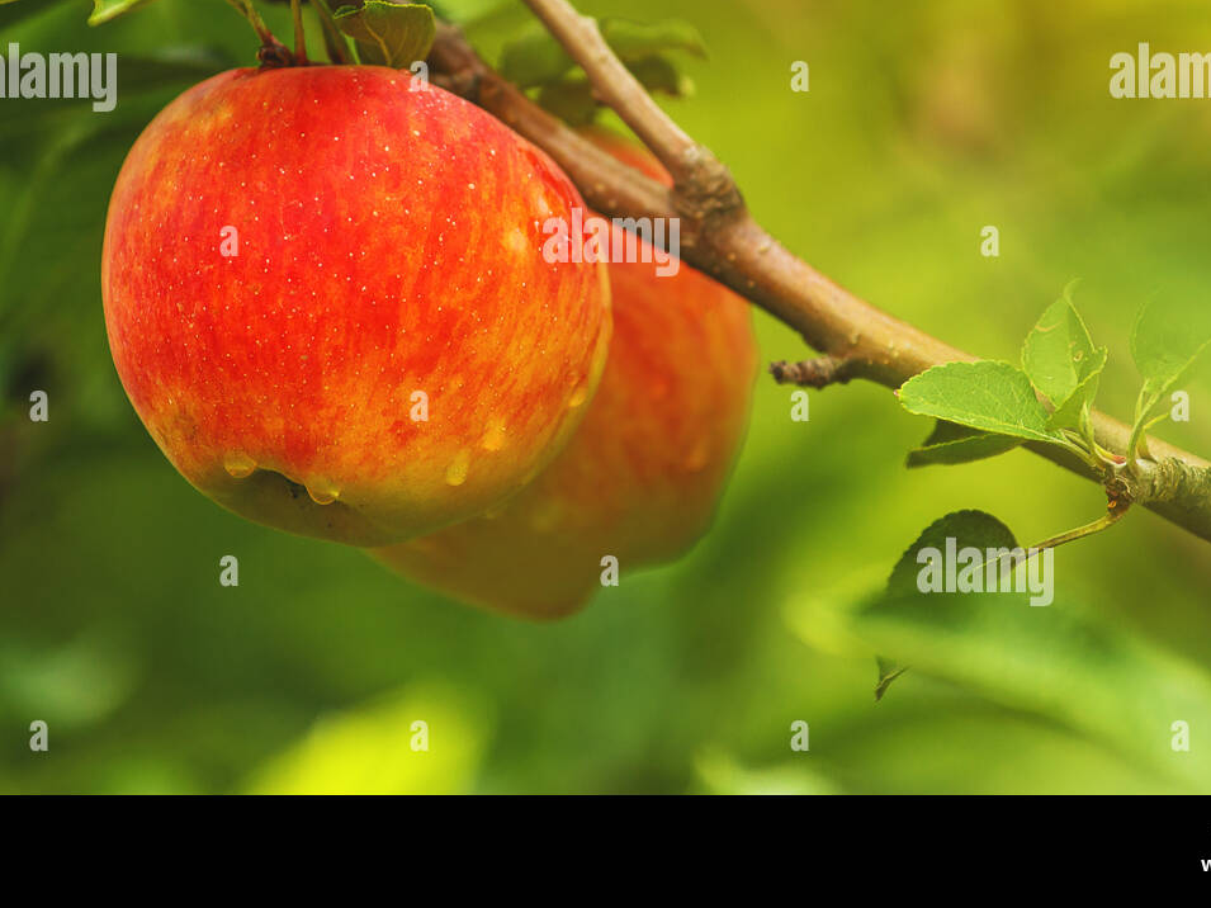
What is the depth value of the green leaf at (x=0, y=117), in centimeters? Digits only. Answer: 36.9
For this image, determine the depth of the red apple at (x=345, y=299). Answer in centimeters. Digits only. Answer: 28.8
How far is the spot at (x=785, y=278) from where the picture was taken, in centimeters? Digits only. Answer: 32.4
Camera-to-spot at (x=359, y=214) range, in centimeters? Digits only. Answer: 29.0
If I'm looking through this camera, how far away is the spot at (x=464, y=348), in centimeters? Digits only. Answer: 29.5
